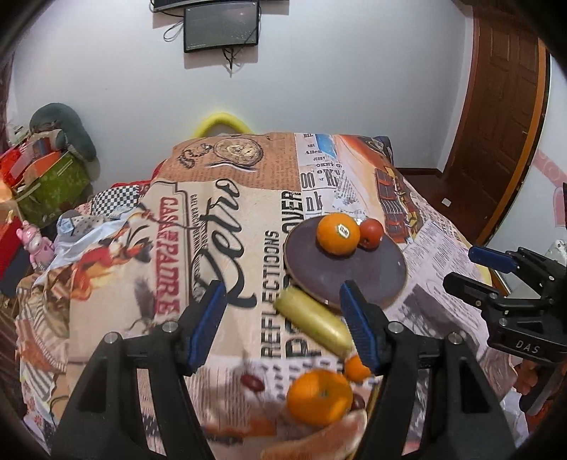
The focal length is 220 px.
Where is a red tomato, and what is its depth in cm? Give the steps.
Location: (371, 233)
Edges: (371, 251), (372, 218)
Span in pixels = sqrt((372 - 371)**2 + (251 - 218)**2) = 33 px
Actual span ~ 5.3 cm
Distance from the camera = focal length * actual span / span in pixels = 220 * 5.3 / 33 = 35.3 cm
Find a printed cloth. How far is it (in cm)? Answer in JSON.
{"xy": [220, 226], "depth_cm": 35.1}
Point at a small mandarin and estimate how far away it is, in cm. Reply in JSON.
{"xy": [356, 368], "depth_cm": 18.4}
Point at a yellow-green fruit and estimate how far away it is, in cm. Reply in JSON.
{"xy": [312, 322], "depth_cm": 22.7}
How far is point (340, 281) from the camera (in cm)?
29.5
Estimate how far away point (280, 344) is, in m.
0.229
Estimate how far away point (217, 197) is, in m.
0.392
